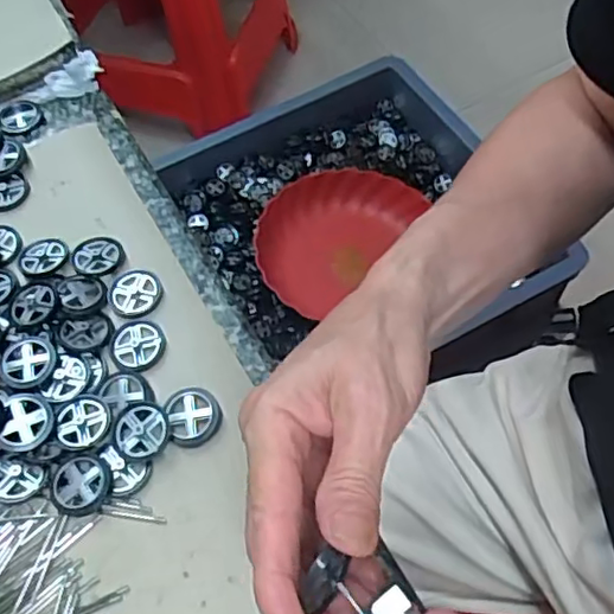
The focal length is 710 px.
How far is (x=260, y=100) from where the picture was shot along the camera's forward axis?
4.970 feet

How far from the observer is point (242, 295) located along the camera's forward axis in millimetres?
877

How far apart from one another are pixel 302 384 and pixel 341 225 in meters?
0.681

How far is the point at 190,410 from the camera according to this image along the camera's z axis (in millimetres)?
331

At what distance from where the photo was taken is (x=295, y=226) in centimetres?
89.9

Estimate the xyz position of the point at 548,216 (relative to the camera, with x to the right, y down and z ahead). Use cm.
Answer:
(11.8, -4.4, 34.7)

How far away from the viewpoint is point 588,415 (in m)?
0.419

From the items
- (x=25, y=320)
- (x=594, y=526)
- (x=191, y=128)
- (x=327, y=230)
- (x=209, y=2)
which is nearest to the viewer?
(x=25, y=320)

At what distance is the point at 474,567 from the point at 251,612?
10.12 inches

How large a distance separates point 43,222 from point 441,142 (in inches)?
27.00

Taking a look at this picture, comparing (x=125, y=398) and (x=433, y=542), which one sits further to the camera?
(x=433, y=542)

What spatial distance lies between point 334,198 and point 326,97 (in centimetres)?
15.0

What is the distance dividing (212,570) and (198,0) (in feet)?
3.690

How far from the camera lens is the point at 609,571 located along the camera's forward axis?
390mm

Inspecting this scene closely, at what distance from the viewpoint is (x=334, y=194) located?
3.044 ft

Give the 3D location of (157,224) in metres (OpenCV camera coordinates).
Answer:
(-0.085, -0.047, 0.399)

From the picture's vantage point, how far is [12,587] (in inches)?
11.75

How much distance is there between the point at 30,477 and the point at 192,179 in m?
0.656

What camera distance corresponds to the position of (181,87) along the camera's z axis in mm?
1289

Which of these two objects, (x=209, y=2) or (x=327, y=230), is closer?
(x=327, y=230)

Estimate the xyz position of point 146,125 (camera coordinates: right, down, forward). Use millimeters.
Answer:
(-311, -353, 1362)

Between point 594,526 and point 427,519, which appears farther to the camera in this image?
point 427,519

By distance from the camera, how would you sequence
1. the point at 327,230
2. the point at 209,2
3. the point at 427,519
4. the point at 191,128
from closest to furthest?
the point at 427,519, the point at 327,230, the point at 209,2, the point at 191,128
